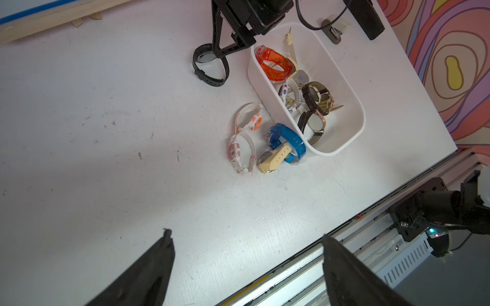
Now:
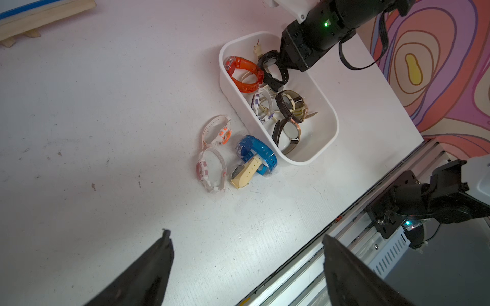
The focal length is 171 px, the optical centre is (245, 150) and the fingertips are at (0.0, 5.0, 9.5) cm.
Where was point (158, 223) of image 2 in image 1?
[193, 195]
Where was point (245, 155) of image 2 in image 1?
[274, 142]
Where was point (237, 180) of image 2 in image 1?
[266, 165]
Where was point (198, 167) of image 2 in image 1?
[231, 148]
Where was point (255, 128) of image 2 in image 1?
[282, 118]
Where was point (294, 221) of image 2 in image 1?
[316, 211]
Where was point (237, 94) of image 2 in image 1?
[266, 83]
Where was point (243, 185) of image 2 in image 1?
[270, 170]
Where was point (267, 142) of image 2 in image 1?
[296, 131]
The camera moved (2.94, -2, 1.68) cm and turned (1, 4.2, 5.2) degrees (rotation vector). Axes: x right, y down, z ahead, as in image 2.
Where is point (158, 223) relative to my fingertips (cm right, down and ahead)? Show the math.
Match in image 1: (193, 195)
Lens distortion: small
With the camera's turn undone = (193, 195) rotated by (-1, -4.2, -5.2) degrees = (183, 205)
Parallax in x = 183 - 158 = 25 px
Pixels from centre = 183 - 245 = -62 px
Depth = (focal length × move right - pixels from centre × move ahead) / parallax = (171 × 2.94 - (-62) × 1.68) / 25 = (502.74 - (-104.16)) / 25 = 606.9 / 25 = 24.3 cm
Right of the camera ≈ -12.3 cm
Down from the camera ≈ 9.7 cm
Offset = (right, down, depth) - fingertips = (-12.3, 9.7, 24.3) - (0.0, 5.0, 9.5) = (-12.3, 4.7, 14.8) cm
Is that point where the fingertips would close? no
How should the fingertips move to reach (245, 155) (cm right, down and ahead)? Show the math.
Match in image 1: (274, 142)
Lens distortion: small
With the camera's turn undone = (274, 142) rotated by (-1, -4.2, -5.2) degrees = (261, 143)
Parallax in x = 261 - 245 = 16 px
Pixels from centre = 261 - 245 = 16 px
Depth = (focal length × move right - pixels from centre × move ahead) / parallax = (171 × 2.94 - 16 × 1.68) / 16 = (502.74 - 26.88) / 16 = 475.86 / 16 = 29.7 cm
Right of the camera ≈ 0.0 cm
Down from the camera ≈ 0.7 cm
Offset = (right, down, depth) - fingertips = (0.0, 0.7, 29.7) - (0.0, 5.0, 9.5) = (0.0, -4.3, 20.2) cm
Is that point where the fingertips would close? no
